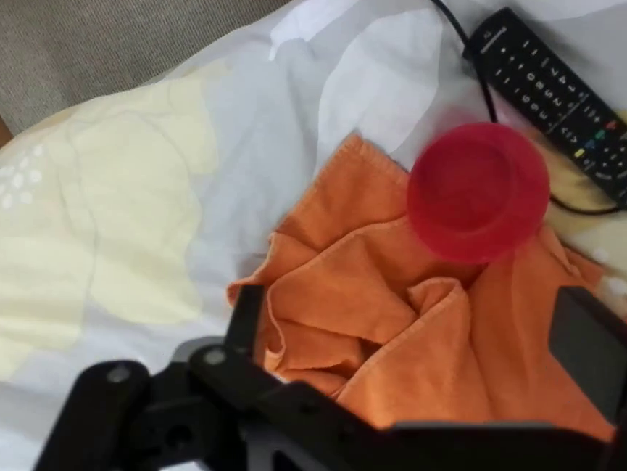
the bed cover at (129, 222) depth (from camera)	50 centimetres.
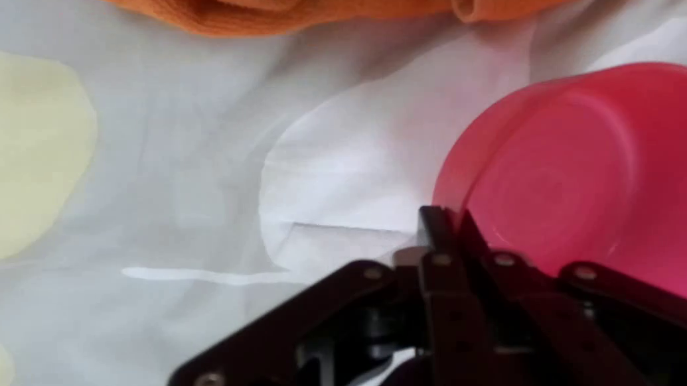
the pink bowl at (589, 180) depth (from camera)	20 centimetres.
